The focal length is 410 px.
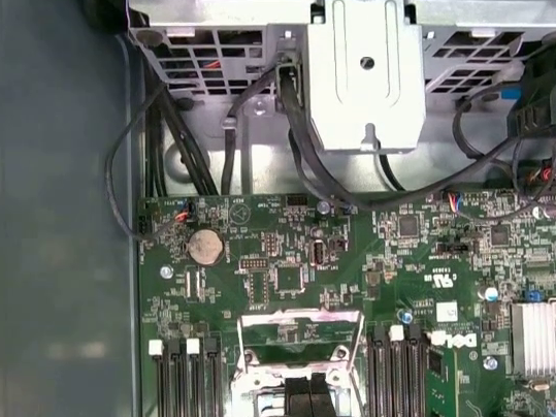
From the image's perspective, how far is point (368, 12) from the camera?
172 mm

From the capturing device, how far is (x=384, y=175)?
10.37 inches

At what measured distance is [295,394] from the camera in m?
0.135

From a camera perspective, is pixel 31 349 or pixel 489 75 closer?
pixel 31 349

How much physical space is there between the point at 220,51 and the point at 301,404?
0.515 feet

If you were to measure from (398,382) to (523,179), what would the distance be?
14.6 centimetres

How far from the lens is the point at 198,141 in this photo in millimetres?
264

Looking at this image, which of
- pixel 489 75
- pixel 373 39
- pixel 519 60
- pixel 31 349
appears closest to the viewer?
pixel 31 349

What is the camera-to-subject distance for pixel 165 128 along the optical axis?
26.3 centimetres

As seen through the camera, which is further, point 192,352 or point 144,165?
point 144,165

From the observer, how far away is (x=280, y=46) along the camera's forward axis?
0.193 metres

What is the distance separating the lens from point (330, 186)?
7.79 inches

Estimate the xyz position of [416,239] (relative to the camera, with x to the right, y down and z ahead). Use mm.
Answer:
(85, 19, 249)

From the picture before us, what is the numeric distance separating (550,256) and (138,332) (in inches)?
10.09

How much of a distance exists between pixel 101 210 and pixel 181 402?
0.121 m

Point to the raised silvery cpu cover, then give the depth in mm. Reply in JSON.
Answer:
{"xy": [296, 314], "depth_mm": 242}

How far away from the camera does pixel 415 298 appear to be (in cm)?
24.6

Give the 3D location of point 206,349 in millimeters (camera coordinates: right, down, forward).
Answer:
(-39, 77, 221)
